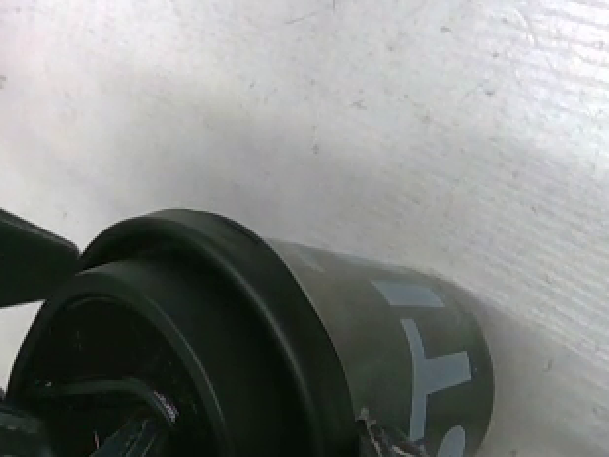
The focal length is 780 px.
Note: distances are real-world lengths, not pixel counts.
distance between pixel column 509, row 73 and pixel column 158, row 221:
11.4 cm
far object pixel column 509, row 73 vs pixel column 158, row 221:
Pixel column 509, row 73
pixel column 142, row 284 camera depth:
13.6 cm
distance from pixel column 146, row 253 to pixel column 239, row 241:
2.2 cm
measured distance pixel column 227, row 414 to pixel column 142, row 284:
2.9 cm
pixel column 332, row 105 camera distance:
25.3 cm
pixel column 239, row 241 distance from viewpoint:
14.2 cm
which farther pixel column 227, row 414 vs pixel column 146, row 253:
Pixel column 146, row 253
